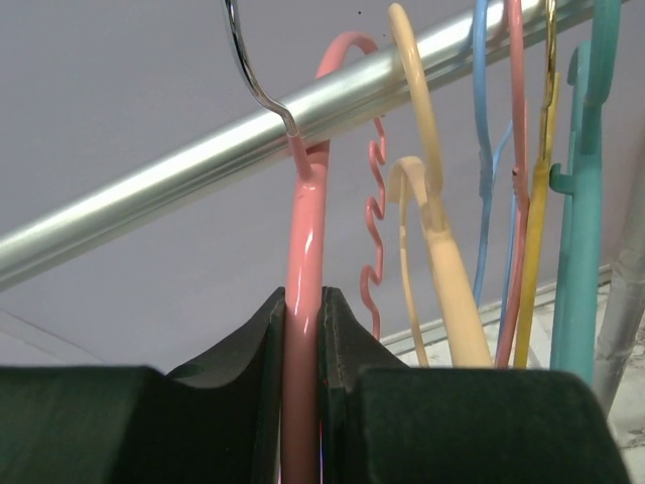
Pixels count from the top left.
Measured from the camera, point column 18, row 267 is 0.158 m away.
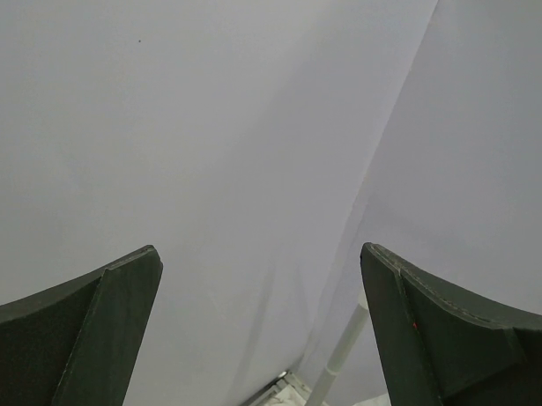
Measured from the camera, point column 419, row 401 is 0.089 m away.
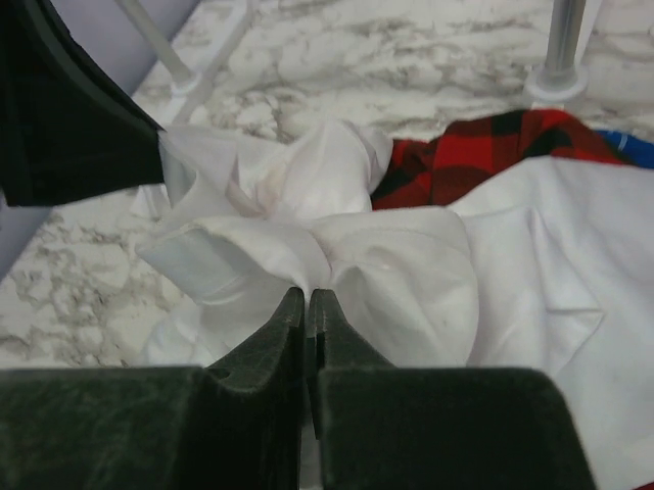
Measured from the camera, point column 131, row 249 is 0.508 m away.
